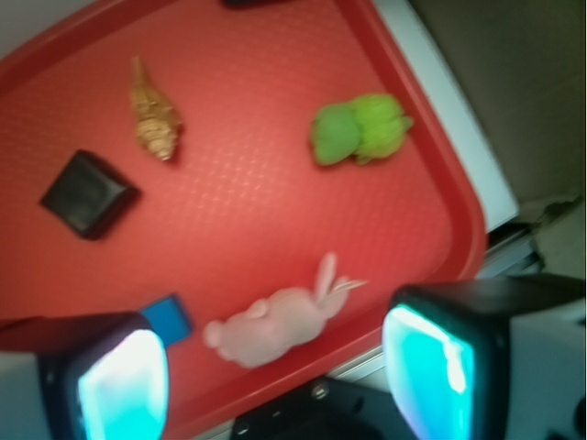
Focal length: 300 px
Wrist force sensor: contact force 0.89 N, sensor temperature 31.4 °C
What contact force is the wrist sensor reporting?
The wrist sensor reports a contact force of 0.89 N.
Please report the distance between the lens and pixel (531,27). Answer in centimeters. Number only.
15.7
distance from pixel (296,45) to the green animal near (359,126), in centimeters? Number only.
8.6
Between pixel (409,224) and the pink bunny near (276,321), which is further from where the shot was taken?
pixel (409,224)
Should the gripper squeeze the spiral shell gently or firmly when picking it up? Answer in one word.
Gently
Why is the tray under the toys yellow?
The tray is actually red, not yellow.
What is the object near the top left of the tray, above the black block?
It is a gold-coloured, pointed spiral shell.
